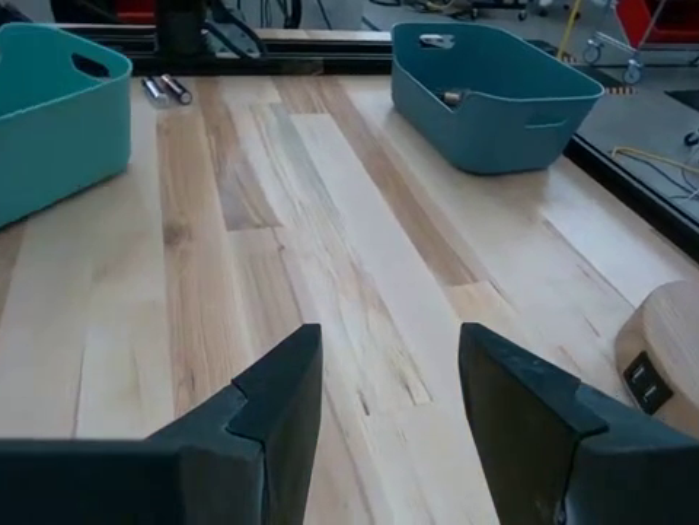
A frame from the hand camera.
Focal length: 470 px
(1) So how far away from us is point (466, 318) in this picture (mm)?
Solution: 302 millimeters
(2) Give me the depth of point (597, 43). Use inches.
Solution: 135.1 inches
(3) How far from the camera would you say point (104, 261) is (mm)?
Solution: 299 millimeters
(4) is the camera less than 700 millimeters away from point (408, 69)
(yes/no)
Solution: yes
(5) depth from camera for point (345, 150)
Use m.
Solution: 0.447 meters
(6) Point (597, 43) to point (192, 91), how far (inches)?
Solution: 149.6 inches
